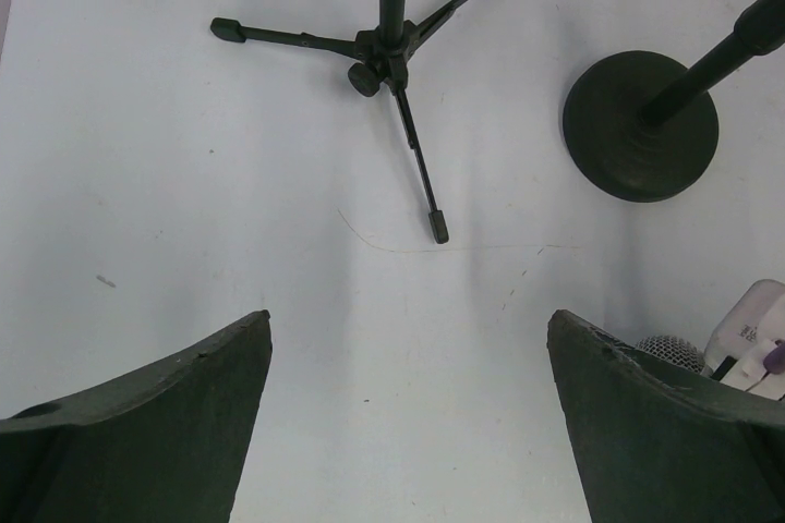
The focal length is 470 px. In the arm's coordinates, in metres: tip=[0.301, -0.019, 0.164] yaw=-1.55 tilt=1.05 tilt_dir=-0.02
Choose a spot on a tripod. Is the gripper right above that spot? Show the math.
Tripod: pixel (383, 48)
Going straight down, the gripper lands at: (397, 335)
Gap right in the image ≈ -0.009 m
Gap up in the image ≈ 0.171 m
Image right, in the arm's axes = (cos(yaw), sin(yaw)) = (cos(-1.55), sin(-1.55)) = (0.021, -1.000)
Image up, in the arm's axes = (-sin(yaw), cos(yaw)) = (1.000, 0.021)
Move = gap right × image right + gap up × image up = -0.009 × (0.021, -1.000) + 0.171 × (1.000, 0.021) = (0.171, 0.013) m
New position = tip + move = (0.301, -0.019) + (0.171, 0.013) = (0.472, -0.006) m
Length of the move = √(0.171² + 0.013²) = 0.171 m
Lined up (within 0.02 m)? 0.171 ≥ 0.02, so no
